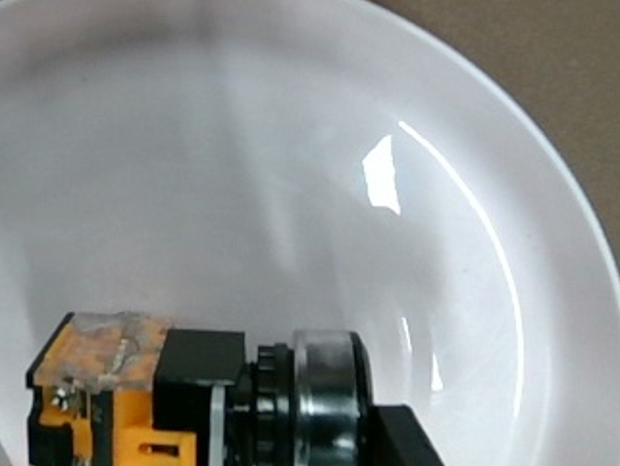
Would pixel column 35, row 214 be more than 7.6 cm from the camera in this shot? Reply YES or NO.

YES

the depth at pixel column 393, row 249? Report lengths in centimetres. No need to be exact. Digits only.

17

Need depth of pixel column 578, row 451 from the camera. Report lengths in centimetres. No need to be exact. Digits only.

17

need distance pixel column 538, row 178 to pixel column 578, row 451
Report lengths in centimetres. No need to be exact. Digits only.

6

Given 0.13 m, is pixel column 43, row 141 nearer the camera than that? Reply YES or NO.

NO

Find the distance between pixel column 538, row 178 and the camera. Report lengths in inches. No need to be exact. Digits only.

6

